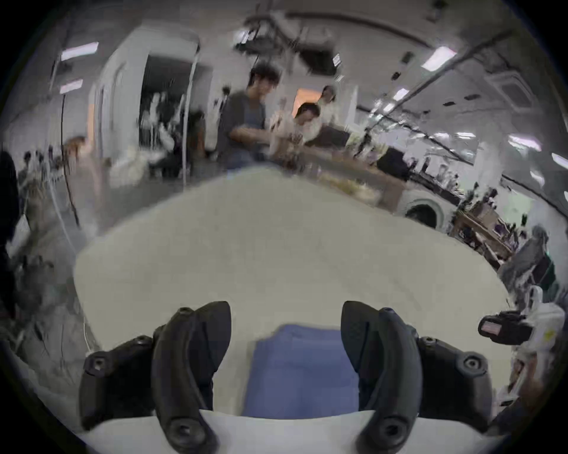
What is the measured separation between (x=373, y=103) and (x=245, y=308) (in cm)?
855.4

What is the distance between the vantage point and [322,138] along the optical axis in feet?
3.56

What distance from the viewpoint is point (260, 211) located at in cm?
52.8

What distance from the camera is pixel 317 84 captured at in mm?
4316

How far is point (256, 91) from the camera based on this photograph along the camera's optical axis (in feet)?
3.38

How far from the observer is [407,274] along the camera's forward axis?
1.381 feet

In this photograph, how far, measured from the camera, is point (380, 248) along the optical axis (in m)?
0.51

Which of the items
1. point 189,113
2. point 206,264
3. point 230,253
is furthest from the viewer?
point 189,113

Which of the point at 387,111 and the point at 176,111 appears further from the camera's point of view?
the point at 387,111

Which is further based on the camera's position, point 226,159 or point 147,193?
point 147,193

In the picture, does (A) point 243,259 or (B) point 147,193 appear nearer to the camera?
(A) point 243,259

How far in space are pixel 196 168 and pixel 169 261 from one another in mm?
2871

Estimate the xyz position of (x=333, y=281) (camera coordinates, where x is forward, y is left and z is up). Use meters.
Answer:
(0.352, -0.110, -0.119)

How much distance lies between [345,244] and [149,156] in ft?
9.20

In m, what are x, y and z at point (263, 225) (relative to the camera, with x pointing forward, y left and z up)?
(0.467, 0.058, 0.004)

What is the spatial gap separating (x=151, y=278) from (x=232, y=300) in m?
0.16

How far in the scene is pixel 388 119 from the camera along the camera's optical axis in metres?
5.51

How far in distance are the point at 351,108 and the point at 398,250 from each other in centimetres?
625.5

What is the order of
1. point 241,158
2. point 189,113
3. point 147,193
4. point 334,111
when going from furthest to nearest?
point 189,113
point 334,111
point 147,193
point 241,158

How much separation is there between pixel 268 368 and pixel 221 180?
2.235ft

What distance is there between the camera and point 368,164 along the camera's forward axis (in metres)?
1.10

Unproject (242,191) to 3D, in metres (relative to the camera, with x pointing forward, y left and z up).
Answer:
(0.623, 0.159, 0.136)

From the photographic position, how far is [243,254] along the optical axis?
0.36m
